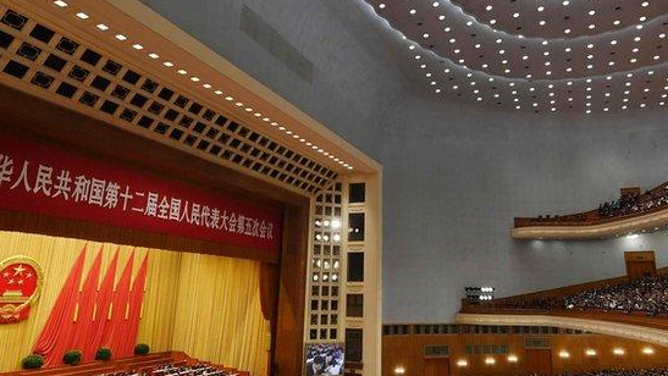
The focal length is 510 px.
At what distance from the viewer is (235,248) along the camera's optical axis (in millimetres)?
16721

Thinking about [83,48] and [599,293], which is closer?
[83,48]

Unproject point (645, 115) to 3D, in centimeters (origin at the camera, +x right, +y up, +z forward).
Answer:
(1516, 354, 2385)

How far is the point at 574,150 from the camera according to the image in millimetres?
24540

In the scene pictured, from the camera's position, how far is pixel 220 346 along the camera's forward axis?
21044 mm

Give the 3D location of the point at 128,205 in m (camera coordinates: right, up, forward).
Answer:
(-5.03, -0.39, 13.19)

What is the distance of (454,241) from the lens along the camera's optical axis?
22.5 metres

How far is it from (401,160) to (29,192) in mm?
14414

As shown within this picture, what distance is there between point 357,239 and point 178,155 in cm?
829

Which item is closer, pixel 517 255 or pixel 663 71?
pixel 663 71

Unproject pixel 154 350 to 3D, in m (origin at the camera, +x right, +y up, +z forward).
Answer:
(-7.01, -6.36, 21.40)

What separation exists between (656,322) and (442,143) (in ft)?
37.0

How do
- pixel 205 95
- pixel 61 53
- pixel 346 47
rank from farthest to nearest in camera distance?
pixel 346 47
pixel 205 95
pixel 61 53

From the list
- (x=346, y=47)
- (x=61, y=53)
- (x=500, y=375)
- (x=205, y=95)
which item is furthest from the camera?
(x=500, y=375)

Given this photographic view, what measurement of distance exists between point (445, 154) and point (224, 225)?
11.3 m

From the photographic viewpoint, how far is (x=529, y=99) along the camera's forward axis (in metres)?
22.6

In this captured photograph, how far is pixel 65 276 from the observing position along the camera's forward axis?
18.6 metres

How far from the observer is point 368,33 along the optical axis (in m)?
16.8

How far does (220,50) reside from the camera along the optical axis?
11.5 meters

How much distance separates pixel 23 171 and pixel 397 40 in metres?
11.7

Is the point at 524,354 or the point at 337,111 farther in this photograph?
the point at 524,354

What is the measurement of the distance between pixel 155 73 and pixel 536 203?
1873 centimetres

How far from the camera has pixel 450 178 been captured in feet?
75.8
